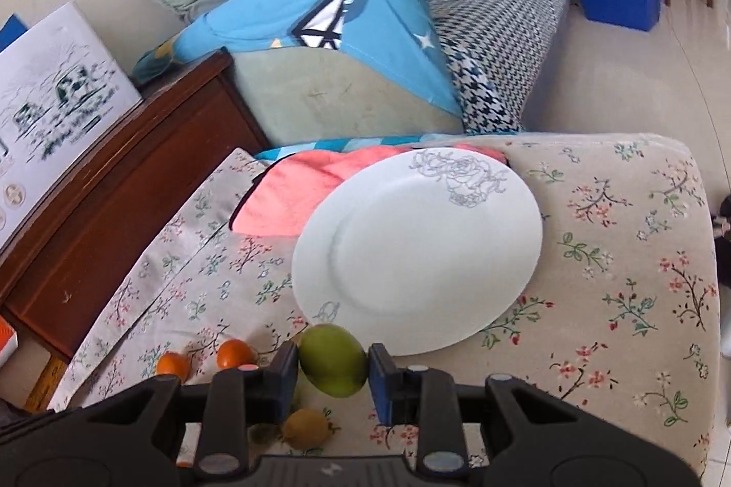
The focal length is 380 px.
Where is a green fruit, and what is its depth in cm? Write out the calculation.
Location: (331, 357)
Opposite edges: (303, 333), (361, 386)
Size in pixels = √((361 - 303)² + (386 - 333)²) = 79 px
True size ≈ 2.9 cm
Depth = focal length × true size / size in pixels = 380 × 2.9 / 79 = 13.9 cm
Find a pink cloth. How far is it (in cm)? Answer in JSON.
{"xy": [280, 204], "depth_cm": 39.9}
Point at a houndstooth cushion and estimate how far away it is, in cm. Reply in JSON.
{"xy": [496, 8], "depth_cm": 55.5}
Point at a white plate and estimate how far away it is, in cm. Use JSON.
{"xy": [425, 244], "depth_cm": 29.2}
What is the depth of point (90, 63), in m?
0.391
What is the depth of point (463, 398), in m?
0.087
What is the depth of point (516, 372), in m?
0.202
